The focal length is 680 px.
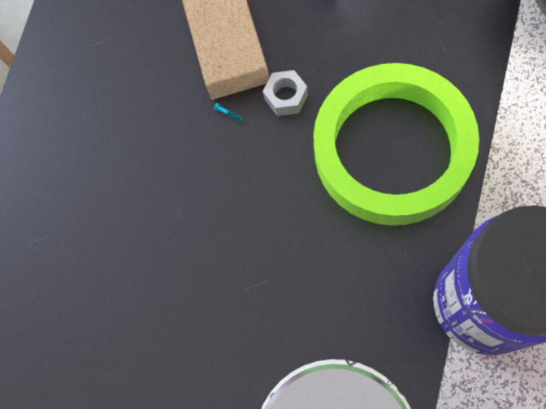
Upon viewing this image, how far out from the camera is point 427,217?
1.404 feet

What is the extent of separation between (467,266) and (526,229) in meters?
0.031

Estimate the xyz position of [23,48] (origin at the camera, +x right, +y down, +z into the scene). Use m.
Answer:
(-0.182, -0.114, 0.494)

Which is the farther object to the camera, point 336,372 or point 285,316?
point 285,316

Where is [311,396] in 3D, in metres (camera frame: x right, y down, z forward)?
(0.015, 0.075, 0.263)

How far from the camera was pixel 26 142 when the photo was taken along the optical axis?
18.61 inches

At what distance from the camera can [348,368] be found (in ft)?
0.871

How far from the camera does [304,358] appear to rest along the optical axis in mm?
414

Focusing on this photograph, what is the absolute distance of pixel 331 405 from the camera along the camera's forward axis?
0.858ft

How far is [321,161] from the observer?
1.388 feet

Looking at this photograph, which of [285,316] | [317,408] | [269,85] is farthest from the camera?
[269,85]

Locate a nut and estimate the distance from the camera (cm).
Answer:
(282, 82), 45.9 cm

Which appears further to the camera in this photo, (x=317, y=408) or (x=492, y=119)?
(x=492, y=119)

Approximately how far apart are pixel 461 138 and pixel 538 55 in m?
0.092

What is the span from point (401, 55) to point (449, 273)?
178 millimetres

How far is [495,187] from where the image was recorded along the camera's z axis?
431 millimetres

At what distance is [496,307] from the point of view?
0.976 ft

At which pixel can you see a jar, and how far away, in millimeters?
(520, 281), 300 millimeters

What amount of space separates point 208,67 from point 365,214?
0.469 ft
